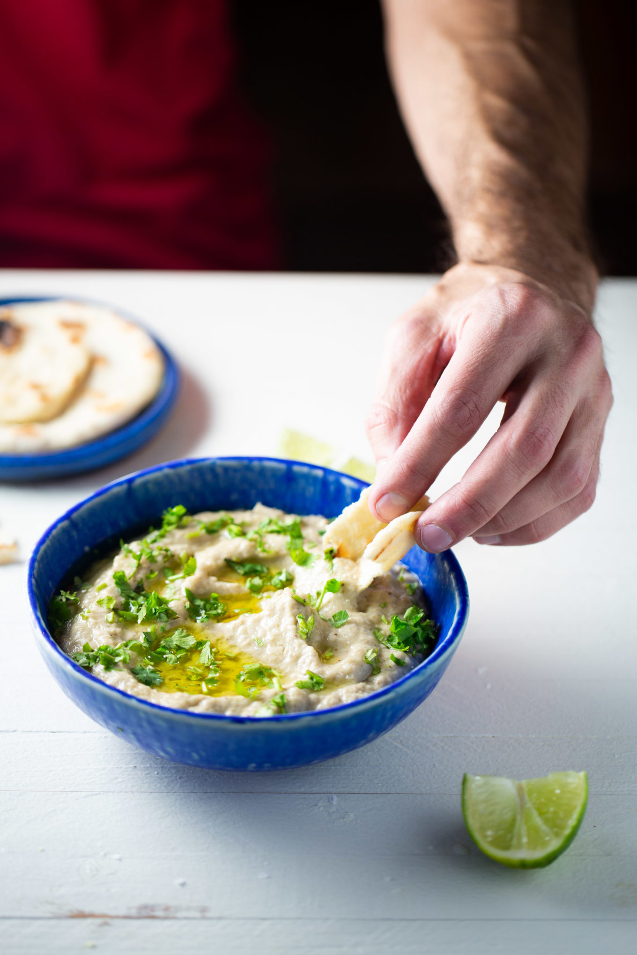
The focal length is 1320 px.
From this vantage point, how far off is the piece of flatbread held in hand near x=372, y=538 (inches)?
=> 21.0
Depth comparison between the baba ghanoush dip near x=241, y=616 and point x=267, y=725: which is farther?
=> baba ghanoush dip near x=241, y=616
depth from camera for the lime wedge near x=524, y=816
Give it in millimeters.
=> 471
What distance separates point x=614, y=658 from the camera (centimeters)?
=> 55.9
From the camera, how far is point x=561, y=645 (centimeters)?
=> 56.6
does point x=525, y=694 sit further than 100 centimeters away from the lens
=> no
